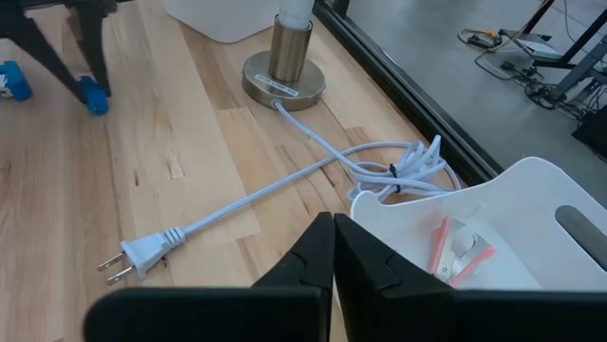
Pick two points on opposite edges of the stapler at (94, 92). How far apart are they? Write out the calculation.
Physical span ≈ 3.6 cm
Edges: (88, 76), (102, 114)
Span in the image = √((102 - 88)² + (114 - 76)²) = 40 px
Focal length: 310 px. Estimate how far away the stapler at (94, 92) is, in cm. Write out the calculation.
Distance = focal length × physical span / span in the image = 310 × 3.6 / 40 = 27.9 cm
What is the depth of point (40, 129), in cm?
26.4
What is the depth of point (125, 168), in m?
0.26
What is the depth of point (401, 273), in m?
0.06
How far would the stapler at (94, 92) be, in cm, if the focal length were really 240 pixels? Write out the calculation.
Distance = focal length × physical span / span in the image = 240 × 3.6 / 40 = 21.6 cm
